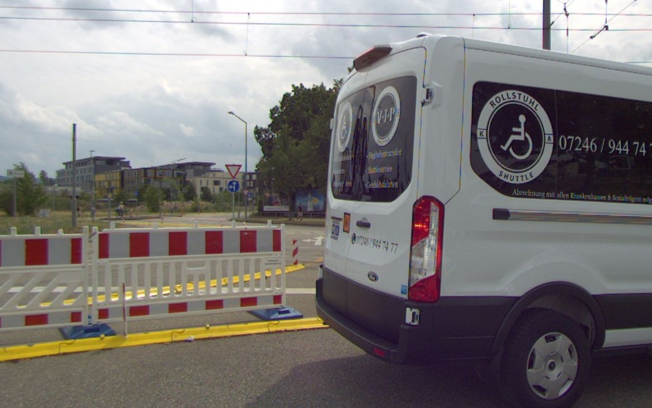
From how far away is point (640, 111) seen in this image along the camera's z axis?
3910mm

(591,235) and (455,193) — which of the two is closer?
(455,193)

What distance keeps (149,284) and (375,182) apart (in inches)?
219

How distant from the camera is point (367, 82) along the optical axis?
11.8 feet

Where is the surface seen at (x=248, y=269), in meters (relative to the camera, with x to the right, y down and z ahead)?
(-1.33, 1.08, 9.69)

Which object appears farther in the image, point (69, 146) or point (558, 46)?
point (69, 146)

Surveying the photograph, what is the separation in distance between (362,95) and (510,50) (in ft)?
3.29

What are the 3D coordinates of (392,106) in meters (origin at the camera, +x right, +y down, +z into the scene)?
(0.40, -0.57, 3.30)

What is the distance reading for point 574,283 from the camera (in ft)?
12.1

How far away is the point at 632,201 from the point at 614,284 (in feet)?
1.96

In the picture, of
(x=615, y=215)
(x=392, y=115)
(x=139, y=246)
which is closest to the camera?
(x=392, y=115)

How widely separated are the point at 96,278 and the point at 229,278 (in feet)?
6.52

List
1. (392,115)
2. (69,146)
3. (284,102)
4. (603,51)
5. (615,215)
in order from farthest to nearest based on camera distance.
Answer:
1. (284,102)
2. (69,146)
3. (603,51)
4. (615,215)
5. (392,115)

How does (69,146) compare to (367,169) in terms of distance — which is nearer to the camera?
(367,169)

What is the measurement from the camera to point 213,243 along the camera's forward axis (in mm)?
6483

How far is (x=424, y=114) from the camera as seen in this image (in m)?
3.28

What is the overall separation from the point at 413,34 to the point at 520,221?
1327 millimetres

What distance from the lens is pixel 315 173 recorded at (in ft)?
14.7

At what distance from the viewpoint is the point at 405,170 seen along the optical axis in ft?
10.8

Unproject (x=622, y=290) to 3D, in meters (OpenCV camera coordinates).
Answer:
(2.14, 0.60, 3.85)

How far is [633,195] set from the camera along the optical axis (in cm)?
384

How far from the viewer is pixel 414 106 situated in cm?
328

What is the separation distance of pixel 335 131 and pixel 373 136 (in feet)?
2.25
